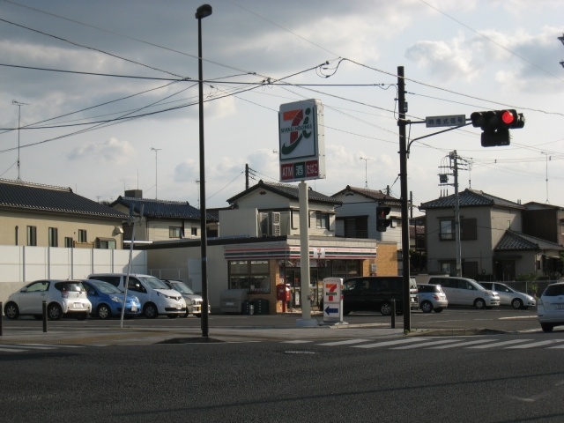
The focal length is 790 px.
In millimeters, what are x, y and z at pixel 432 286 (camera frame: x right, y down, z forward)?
(7957, 3990, 41625)

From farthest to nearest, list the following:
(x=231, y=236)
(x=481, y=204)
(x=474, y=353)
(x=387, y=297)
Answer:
(x=481, y=204), (x=231, y=236), (x=387, y=297), (x=474, y=353)

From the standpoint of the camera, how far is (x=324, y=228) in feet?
182

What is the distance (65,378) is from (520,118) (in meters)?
13.1

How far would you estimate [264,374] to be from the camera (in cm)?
1318

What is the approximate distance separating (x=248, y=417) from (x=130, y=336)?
1262 cm

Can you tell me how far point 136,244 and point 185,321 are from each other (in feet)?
56.2

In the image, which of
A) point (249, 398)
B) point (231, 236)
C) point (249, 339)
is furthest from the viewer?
point (231, 236)

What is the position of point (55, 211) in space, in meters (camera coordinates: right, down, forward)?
(-13.17, -0.03, 45.81)

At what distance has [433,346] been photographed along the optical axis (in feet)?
60.8

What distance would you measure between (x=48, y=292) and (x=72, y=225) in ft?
56.4

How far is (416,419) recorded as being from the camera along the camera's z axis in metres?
9.20

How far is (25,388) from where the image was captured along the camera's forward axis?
11570mm

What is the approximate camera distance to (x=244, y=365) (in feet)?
47.0

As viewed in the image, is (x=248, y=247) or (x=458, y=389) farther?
(x=248, y=247)

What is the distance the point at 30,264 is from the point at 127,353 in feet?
84.5

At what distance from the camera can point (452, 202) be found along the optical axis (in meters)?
61.7

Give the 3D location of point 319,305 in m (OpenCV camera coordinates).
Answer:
(2.09, 5.24, 43.88)

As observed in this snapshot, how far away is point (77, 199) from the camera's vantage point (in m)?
49.8

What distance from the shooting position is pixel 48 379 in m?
12.4

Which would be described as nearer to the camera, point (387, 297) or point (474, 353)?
point (474, 353)

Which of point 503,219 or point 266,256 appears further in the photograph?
point 503,219

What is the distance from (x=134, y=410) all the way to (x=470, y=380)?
5.43m
